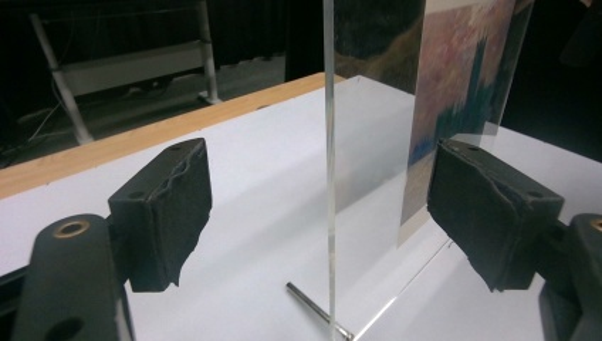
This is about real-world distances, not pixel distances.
- The spot at pixel (156, 259) and the spot at pixel (171, 320): distance?
- I get 0.20 m.
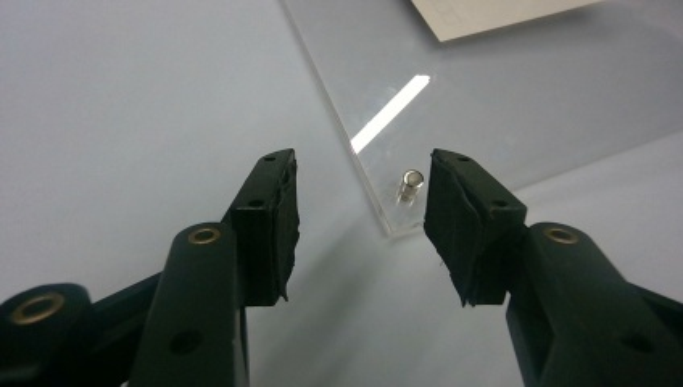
- The spot at pixel (682, 176) and the spot at pixel (68, 73): distance?
- I get 0.29 m.
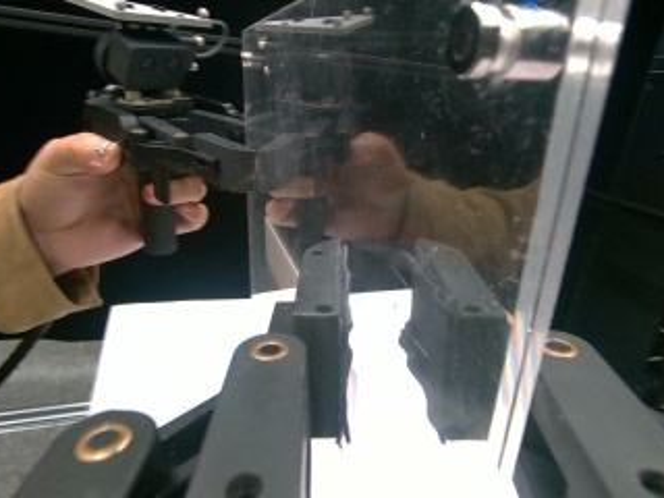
- The spot at pixel (15, 279) and the spot at pixel (150, 125): distance?
- I get 0.16 m.
